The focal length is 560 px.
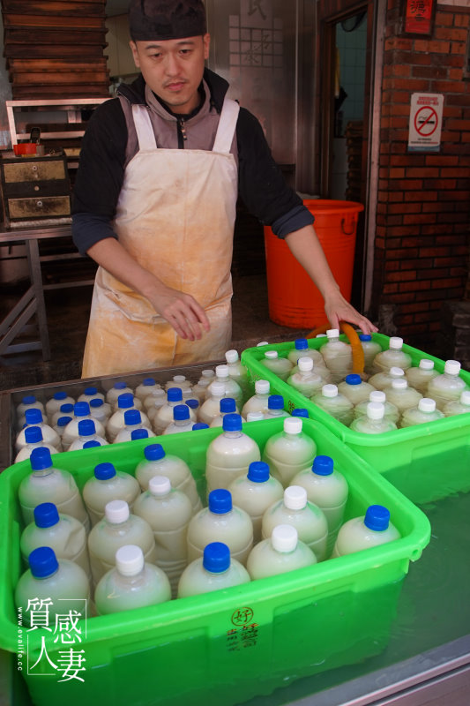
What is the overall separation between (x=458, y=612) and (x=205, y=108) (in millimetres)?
1778

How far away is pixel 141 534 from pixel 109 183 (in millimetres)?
1372

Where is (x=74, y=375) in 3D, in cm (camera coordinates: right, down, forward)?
(-117, 16, 404)

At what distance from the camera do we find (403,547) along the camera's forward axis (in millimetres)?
875

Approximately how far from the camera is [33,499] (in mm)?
1069

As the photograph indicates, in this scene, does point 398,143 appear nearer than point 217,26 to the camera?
Yes

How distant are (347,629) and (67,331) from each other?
403 centimetres

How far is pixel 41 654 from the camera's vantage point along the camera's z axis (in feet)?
2.38

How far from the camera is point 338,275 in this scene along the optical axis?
13.3 feet

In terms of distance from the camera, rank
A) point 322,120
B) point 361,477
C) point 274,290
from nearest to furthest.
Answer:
point 361,477 → point 274,290 → point 322,120

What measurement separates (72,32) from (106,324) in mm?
3545

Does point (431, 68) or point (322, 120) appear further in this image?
point (322, 120)

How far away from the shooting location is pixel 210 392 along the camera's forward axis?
1.59 m

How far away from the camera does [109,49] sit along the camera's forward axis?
8.01 metres

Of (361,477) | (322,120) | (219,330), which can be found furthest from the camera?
(322,120)

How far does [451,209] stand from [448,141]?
496 mm

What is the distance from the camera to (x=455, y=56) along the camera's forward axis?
3891mm

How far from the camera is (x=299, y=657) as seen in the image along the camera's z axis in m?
0.92

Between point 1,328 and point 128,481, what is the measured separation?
3142 mm

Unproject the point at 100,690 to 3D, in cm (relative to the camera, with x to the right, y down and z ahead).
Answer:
(-20, 49, 81)

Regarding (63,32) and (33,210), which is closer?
(33,210)

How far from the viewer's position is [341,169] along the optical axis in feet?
20.7

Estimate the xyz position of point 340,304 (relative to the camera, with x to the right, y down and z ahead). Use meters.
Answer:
(0.37, -0.17, 1.93)
